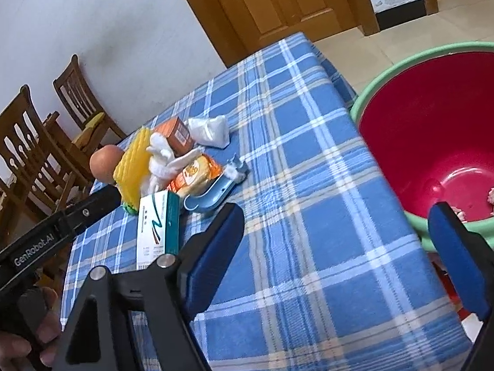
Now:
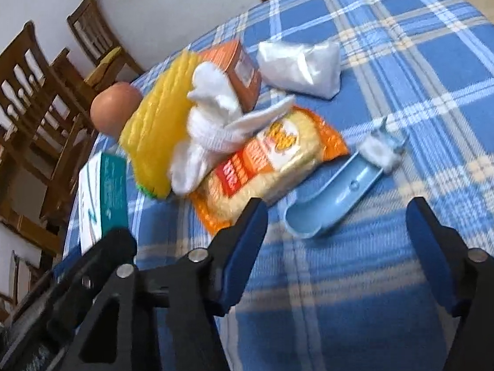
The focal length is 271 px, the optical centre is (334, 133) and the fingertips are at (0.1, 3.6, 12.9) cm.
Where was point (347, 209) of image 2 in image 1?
[219, 201]
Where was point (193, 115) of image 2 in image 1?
[151, 160]
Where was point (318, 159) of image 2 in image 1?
[209, 179]
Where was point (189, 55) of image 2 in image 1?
[145, 129]
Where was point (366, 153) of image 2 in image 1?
[226, 174]
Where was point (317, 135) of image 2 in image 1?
[208, 167]
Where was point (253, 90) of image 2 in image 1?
[187, 146]
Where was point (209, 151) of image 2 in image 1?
[159, 178]
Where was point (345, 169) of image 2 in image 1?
[217, 182]
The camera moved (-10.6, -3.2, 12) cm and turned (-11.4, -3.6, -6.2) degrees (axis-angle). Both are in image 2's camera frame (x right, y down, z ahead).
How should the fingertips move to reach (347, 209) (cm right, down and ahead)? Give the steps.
Match in image 1: (219, 201)
Lens distortion: too large to triangulate
Depth by eye ≈ 12.7 cm
Right of the camera = (x - centre x) · depth / focal length = (347 - 334) · 12.7 / 271 = 0.6 cm
Down from the camera = (y - centre y) · depth / focal length = (209 - 133) · 12.7 / 271 = 3.6 cm
Offset = (right, down, depth) - fingertips = (0.6, 3.6, 12.7) - (0.1, 3.6, 12.9) = (0.5, 0.0, -0.2) cm
Between the fingers? yes
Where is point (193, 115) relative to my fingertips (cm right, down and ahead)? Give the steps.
Match in image 1: (151, 160)
Lens distortion: too large to triangulate
Depth by eye ≈ 14.4 cm
Right of the camera ≈ -8.3 cm
Down from the camera ≈ -1.1 cm
Offset = (right, down, depth) - fingertips = (-8.3, -1.1, 14.4) - (0.1, 3.6, 12.9) = (-8.4, -4.7, 1.5) cm
Between the fingers? no
